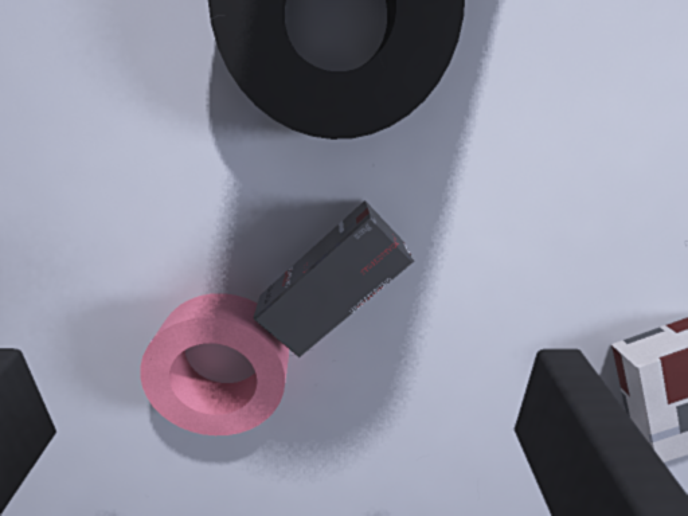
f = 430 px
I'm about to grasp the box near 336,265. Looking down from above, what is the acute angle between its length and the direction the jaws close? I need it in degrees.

44°

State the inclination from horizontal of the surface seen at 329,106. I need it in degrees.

0°

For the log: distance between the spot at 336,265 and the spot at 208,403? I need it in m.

0.079 meters

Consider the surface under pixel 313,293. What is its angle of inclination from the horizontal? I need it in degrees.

0°

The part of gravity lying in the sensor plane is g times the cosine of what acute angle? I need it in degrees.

68°

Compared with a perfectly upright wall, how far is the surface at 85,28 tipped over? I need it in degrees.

90°

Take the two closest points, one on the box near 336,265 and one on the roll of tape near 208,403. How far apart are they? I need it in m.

0.003 meters

